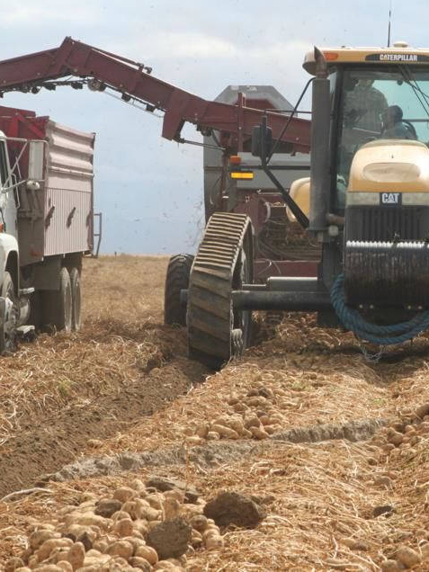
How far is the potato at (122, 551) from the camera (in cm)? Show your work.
Endpoints: (109, 546), (134, 551)
Actual size ~ 10.6 cm
Apparent size = sqrt((134 - 109)**2 + (551 - 546)**2) = 25 px
Focal length ~ 2460 px
Depth = focal length * actual size / apparent size = 2460 * 10.6 / 25 = 1043.0 cm
